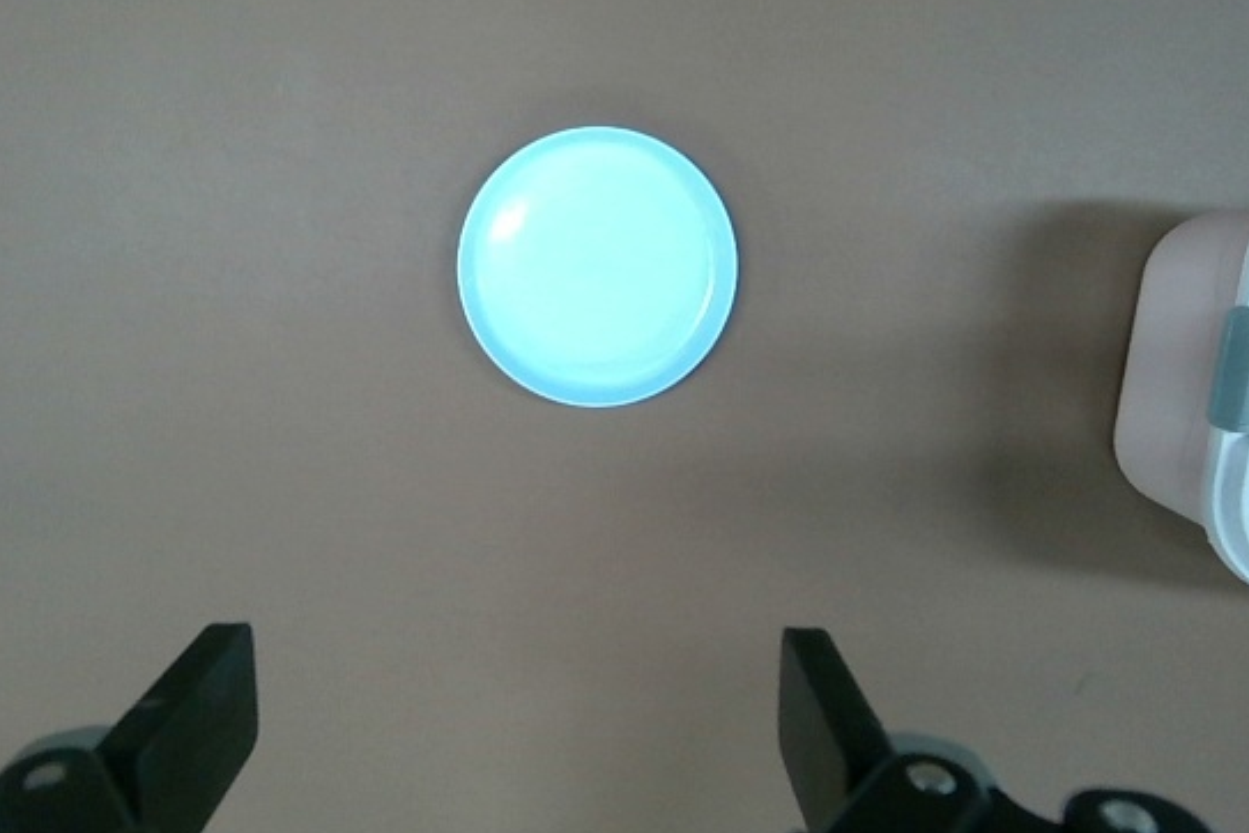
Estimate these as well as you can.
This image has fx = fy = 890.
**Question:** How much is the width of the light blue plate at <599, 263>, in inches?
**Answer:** 7.3 in.

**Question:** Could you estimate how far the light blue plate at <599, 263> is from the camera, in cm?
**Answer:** 60.4 cm.

